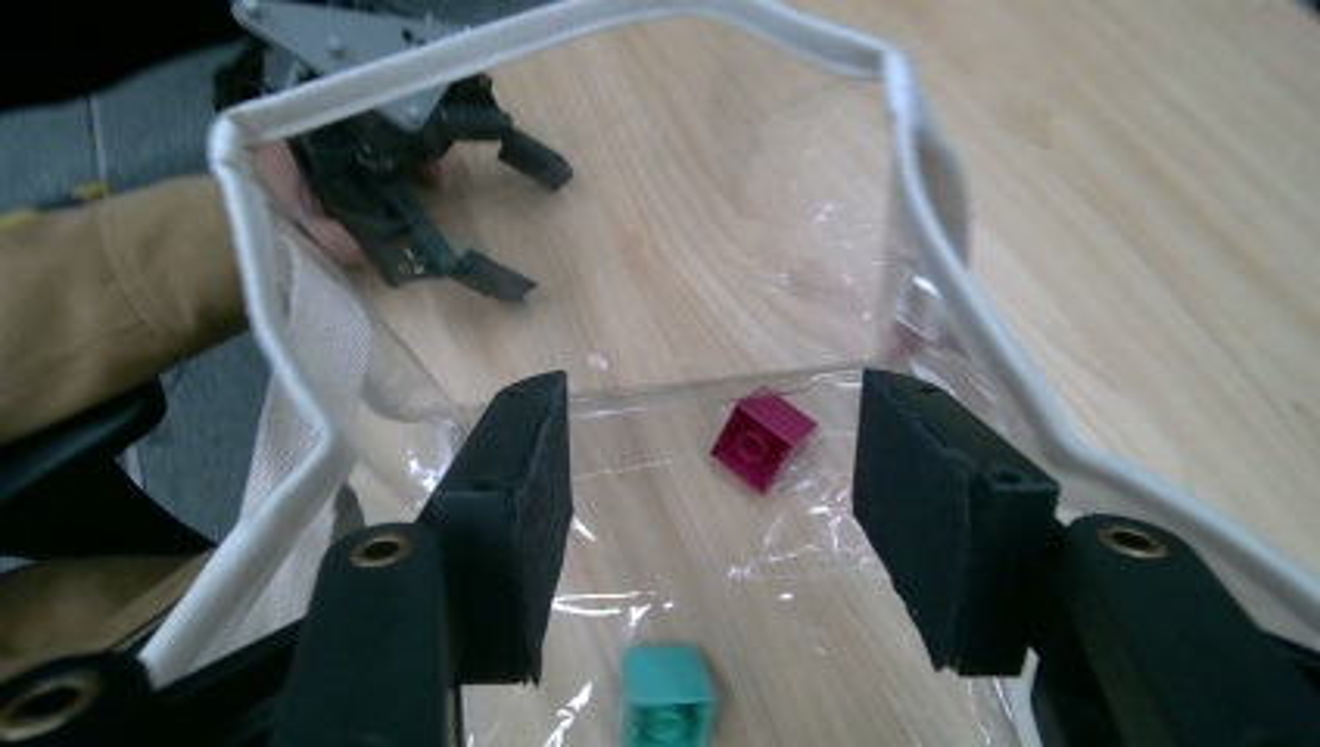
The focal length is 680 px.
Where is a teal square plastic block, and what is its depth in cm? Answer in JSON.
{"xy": [667, 683], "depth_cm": 26.9}
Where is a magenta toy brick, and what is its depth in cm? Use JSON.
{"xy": [767, 427], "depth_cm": 30.5}
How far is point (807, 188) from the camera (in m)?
0.383
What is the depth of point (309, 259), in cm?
19.7
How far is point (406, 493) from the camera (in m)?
0.332
